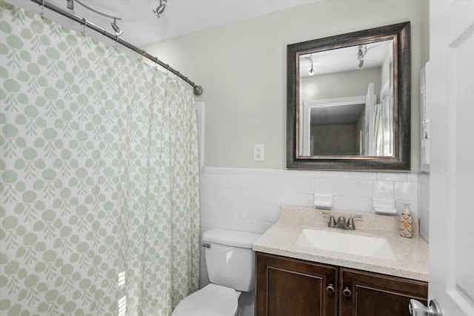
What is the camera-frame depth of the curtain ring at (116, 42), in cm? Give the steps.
Edge pixels: (116, 34), (114, 50)
Real size across the view ≈ 8.7 cm
Size in the image = √((116 - 114)² + (50 - 34)²) = 16 px
Focal length ≈ 240 px
Depth = focal length × real size / size in the image = 240 × 8.7 / 16 = 130.5 cm
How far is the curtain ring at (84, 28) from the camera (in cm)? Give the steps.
Edge pixels: (84, 18), (83, 36)
Real size across the view ≈ 8.9 cm
Size in the image = √((84 - 83)² + (36 - 18)²) = 18 px
Depth = focal length × real size / size in the image = 240 × 8.9 / 18 = 118.7 cm
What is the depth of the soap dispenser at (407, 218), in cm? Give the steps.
Edge pixels: (406, 203), (406, 237)
Real size across the view ≈ 20.0 cm
Size in the image = 237 - 203 = 34 px
Depth = focal length × real size / size in the image = 240 × 20.0 / 34 = 141.2 cm
